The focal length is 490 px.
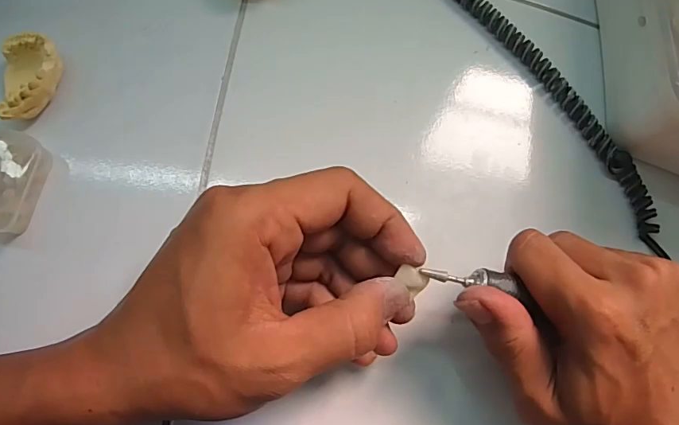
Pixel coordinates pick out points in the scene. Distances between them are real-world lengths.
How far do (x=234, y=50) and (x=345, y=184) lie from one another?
0.426ft

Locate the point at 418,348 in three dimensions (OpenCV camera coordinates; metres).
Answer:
(0.040, 0.067, 0.235)

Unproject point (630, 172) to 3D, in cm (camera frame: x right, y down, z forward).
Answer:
(18.0, -2.8, 26.4)

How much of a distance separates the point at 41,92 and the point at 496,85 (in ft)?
0.863

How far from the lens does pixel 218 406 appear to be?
0.545ft

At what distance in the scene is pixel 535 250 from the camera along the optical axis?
0.665 feet

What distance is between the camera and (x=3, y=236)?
223 millimetres

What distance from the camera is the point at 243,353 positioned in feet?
0.537

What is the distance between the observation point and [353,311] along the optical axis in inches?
7.10

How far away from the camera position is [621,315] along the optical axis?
0.171m

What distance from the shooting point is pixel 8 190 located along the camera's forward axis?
228 mm

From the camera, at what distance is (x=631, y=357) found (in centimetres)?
17.1

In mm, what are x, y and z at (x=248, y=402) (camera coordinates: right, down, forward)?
(-33, 70, 169)

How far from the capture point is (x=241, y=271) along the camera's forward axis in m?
0.164
